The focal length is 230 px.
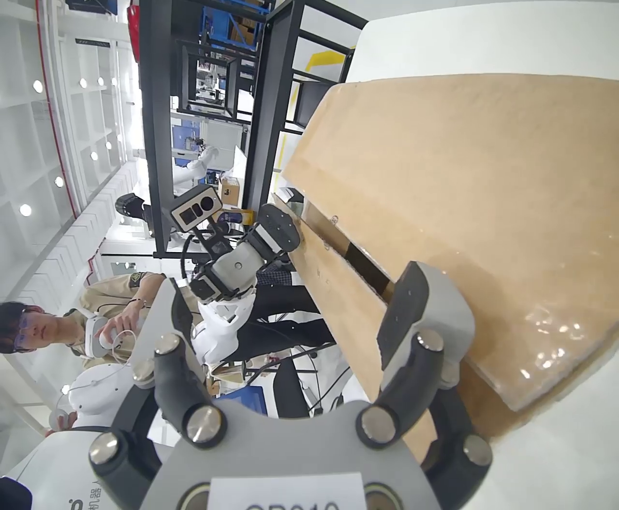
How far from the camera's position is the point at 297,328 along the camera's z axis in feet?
3.570

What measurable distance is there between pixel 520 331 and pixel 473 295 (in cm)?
2.3

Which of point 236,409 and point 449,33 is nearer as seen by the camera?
point 236,409

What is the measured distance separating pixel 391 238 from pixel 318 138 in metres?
0.176

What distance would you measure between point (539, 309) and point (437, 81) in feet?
0.481

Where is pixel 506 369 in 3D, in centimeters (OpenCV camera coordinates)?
(8.5, 4.6, 9.3)

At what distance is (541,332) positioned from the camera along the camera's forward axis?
0.280 feet

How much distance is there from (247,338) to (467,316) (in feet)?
3.276

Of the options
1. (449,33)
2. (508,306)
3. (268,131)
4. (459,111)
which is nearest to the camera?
(508,306)

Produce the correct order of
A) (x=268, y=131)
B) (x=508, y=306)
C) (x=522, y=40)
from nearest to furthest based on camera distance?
1. (x=508, y=306)
2. (x=522, y=40)
3. (x=268, y=131)

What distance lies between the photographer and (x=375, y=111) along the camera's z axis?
193 mm

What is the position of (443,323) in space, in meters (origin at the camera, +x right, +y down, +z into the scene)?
(0.045, 0.021, 0.074)

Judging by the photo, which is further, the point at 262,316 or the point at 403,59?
the point at 262,316

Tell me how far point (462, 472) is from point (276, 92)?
809 mm

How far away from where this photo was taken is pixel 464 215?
0.392ft

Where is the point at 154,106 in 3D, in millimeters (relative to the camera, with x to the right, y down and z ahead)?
(-377, -384, 567)

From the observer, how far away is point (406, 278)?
95 mm

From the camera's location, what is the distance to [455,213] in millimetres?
124

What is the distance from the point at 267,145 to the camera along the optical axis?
0.729 m

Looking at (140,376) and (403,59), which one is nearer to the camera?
(140,376)

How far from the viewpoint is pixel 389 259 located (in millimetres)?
149

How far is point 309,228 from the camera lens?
26.6 cm

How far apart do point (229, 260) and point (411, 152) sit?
0.215 metres
